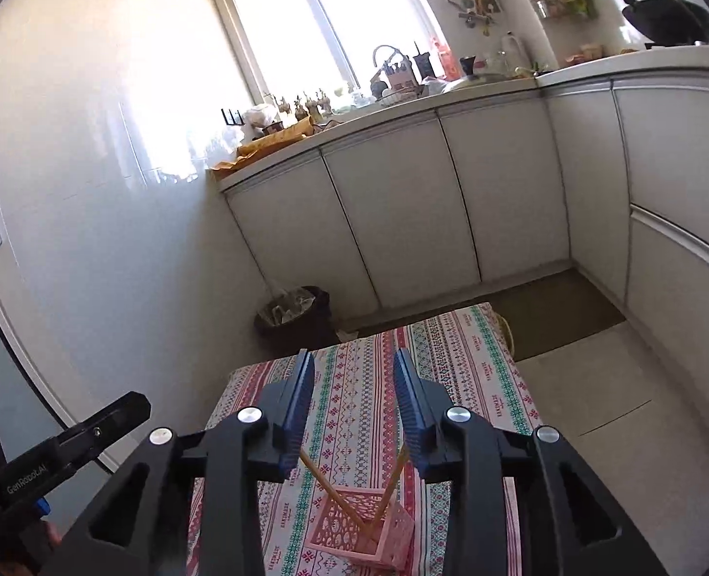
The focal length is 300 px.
deeper object, the floor at (x=579, y=401) vs the chopsticks at (x=332, y=492)	The floor
pixel (x=295, y=472) depth (from camera)	38.9 centimeters
pixel (x=259, y=423) depth (from camera)	7.2 centimeters
measured depth of pixel (x=318, y=215)	100.4 centimeters
